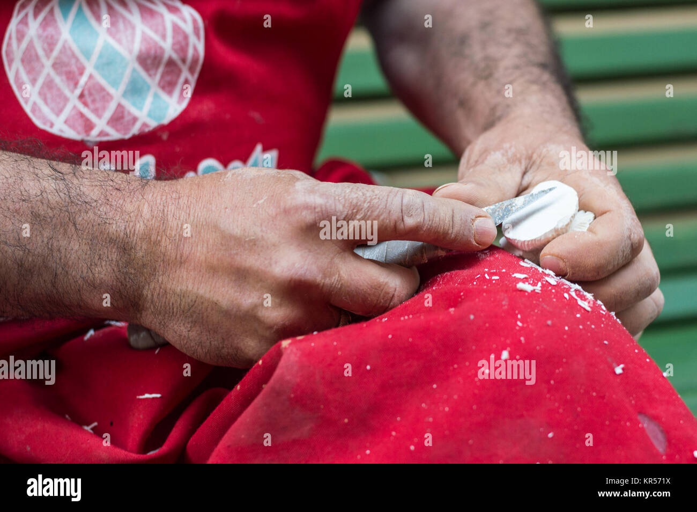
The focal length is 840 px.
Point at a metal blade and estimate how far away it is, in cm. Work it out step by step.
Pixel: (513, 205)
Opposite edges: (490, 214), (553, 188)
Span in pixels = √((553 - 490)² + (214 - 188)²) = 68 px
Physical span ≈ 3.7 cm
Distance from the camera = focal length · physical span / span in pixels = 840 · 3.7 / 68 = 45.7 cm
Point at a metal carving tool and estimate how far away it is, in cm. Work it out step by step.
Pixel: (431, 251)
Opposite edges: (359, 255), (553, 190)
Span in pixels = √((553 - 359)² + (255 - 190)²) = 205 px
Physical span ≈ 10.3 cm
Distance from the camera = focal length · physical span / span in pixels = 840 · 10.3 / 205 = 42.2 cm
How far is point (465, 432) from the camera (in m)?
0.36
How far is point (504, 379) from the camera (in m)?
0.36
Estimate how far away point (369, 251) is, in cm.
41.8
